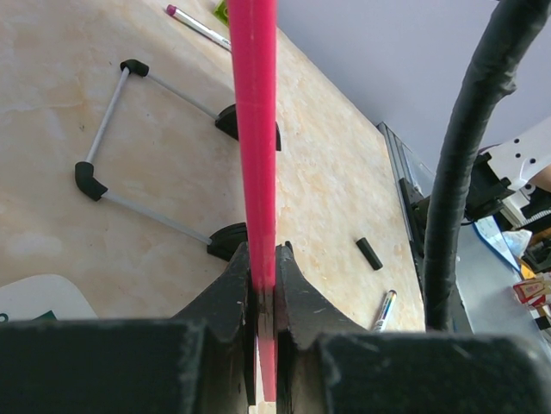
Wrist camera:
estimated 3D distance, the point at column 73, row 100 to the point at column 16, row 96 (m):
0.04
estimated 3D distance, the point at column 375, row 298 to the point at column 318, row 149 (m):
0.22
estimated 3D distance, the point at column 481, row 18 to the point at column 70, row 128 (m):
0.79
